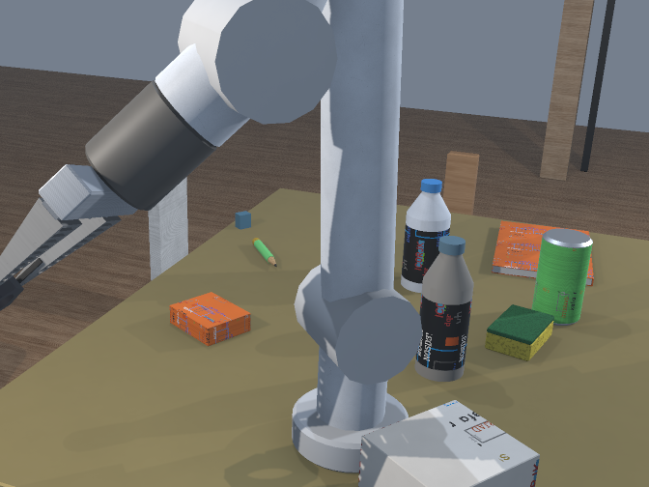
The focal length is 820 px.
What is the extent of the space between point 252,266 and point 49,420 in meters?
0.486

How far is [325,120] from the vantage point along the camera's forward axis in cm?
72.8

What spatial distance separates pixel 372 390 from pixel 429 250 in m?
0.427

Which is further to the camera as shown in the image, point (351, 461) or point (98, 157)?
point (351, 461)

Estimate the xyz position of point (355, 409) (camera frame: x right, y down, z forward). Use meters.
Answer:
(0.031, 0.164, 0.818)

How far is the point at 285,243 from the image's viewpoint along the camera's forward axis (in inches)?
55.03

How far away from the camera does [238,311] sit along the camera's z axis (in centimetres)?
108.6

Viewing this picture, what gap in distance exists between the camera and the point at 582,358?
106.5 cm

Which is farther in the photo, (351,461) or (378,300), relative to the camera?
(351,461)

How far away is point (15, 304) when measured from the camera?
2511mm

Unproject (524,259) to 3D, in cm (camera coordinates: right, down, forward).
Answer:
(32.4, 2.6, 134.0)

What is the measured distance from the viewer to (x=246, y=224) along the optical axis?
1459 mm

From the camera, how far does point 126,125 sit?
0.607 meters

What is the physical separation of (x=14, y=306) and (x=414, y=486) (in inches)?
81.17

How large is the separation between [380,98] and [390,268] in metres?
0.167

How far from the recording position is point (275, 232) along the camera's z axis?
1.449 m

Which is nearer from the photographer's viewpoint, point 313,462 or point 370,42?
point 370,42
